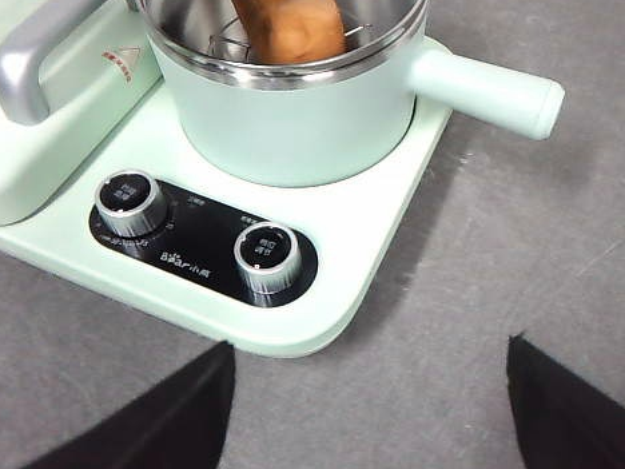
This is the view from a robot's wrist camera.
What's the depth of the spot at (175, 147) in this frame?
[1] 381 millimetres
[2] 800 millimetres
[3] 1679 millimetres
[4] 182 millimetres
Answer: [1] 381 millimetres
Give me the range from the camera to the spot at (558, 26).
[1] 2396 millimetres
[2] 1105 millimetres
[3] 235 millimetres
[4] 510 millimetres
Answer: [4] 510 millimetres
Figure out whether the spot at (524, 173) or the spot at (298, 313) is nearer the camera.
[1] the spot at (298, 313)
[2] the spot at (524, 173)
Answer: [1] the spot at (298, 313)
What's the distance between the spot at (558, 26) and the spot at (524, 173)?
[1] 176 millimetres
[2] 110 millimetres
Answer: [1] 176 millimetres
What is the depth value of the spot at (333, 165)?
[1] 551 millimetres
[2] 345 millimetres
Answer: [2] 345 millimetres
How far from the spot at (259, 409) is the spot at (175, 147)?
[1] 117 millimetres
[2] 166 millimetres
Answer: [2] 166 millimetres
